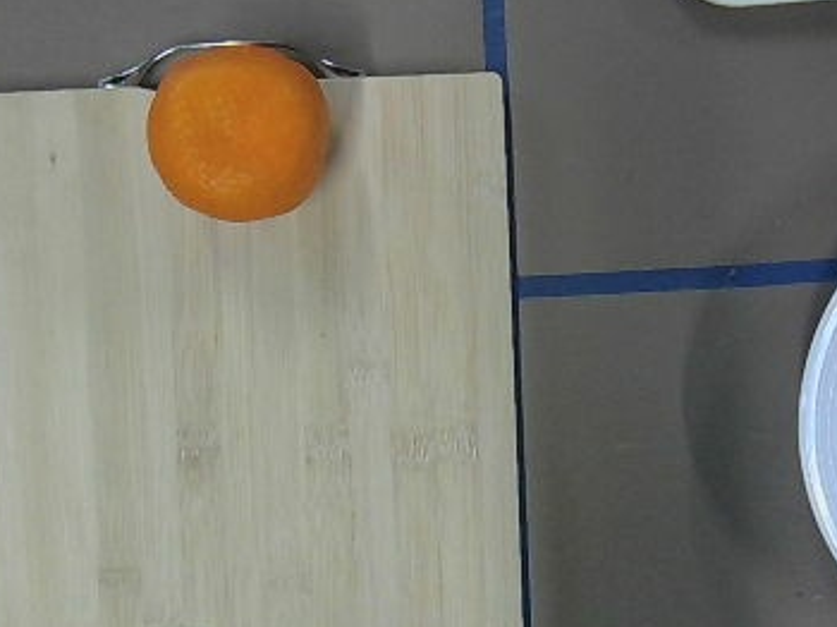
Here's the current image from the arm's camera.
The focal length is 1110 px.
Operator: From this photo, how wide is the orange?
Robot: Maybe 71mm.
